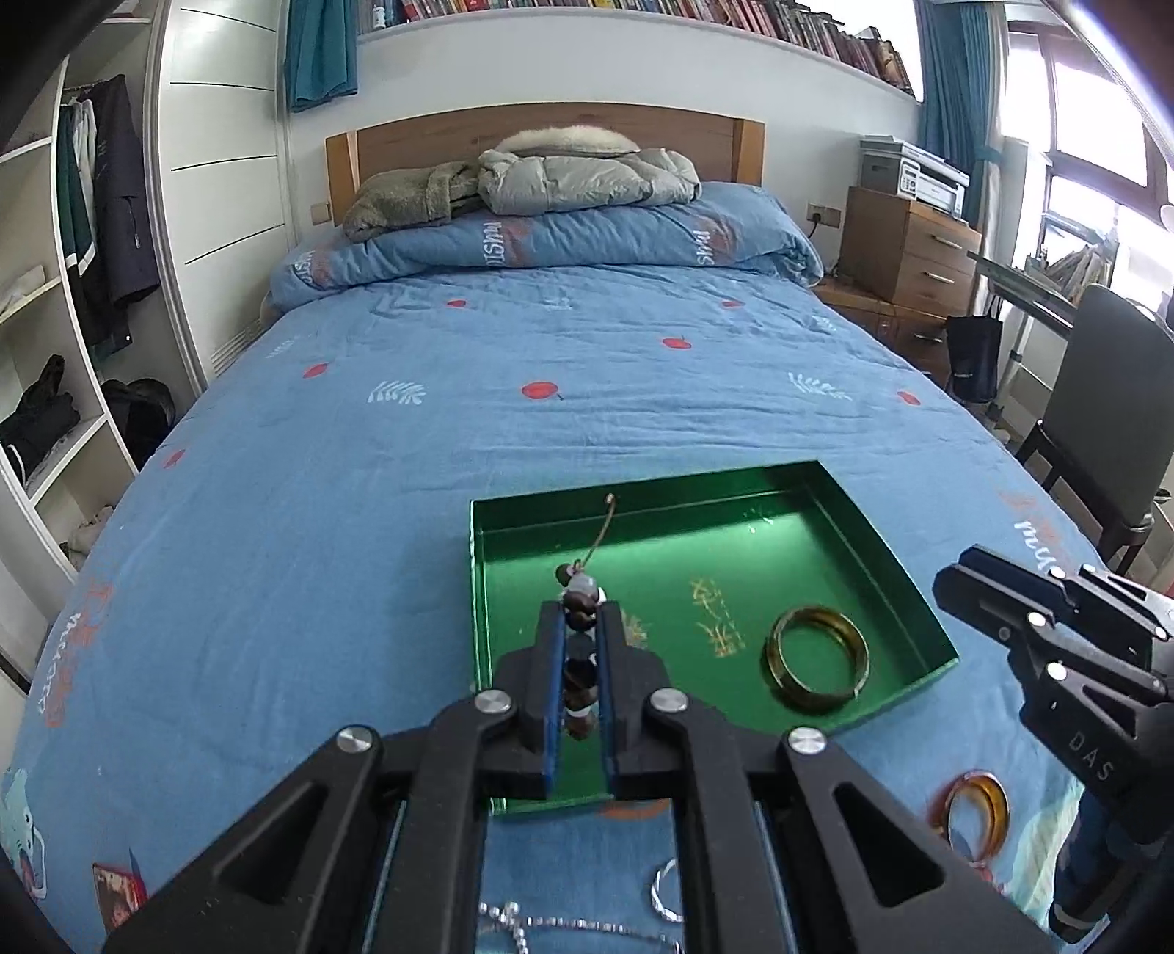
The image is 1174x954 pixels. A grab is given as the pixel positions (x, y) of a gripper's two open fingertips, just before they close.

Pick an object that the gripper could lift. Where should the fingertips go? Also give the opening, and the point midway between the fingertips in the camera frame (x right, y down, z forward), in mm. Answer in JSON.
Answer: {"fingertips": [[766, 620], [870, 684]], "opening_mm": 88, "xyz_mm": [156, 104, 253]}

